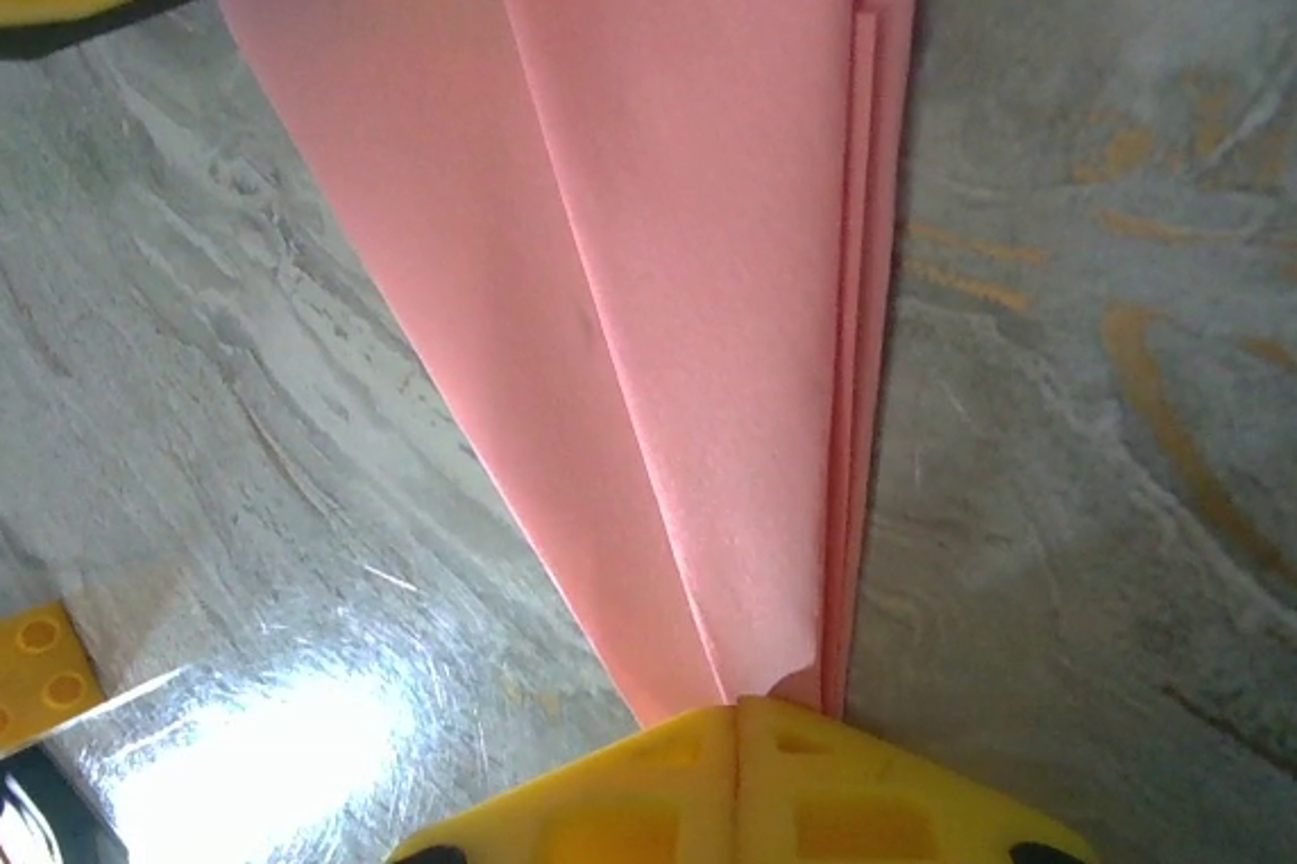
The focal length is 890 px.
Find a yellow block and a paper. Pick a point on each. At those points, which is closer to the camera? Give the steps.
Yellow block: pixel (48, 683), depth: about 22.9 cm
Paper: pixel (592, 105), depth: about 8.3 cm
Comparison: 8.3 < 22.9
Closer to the camera: paper
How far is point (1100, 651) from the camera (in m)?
0.070
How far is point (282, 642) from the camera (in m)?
0.161
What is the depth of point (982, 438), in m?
0.071
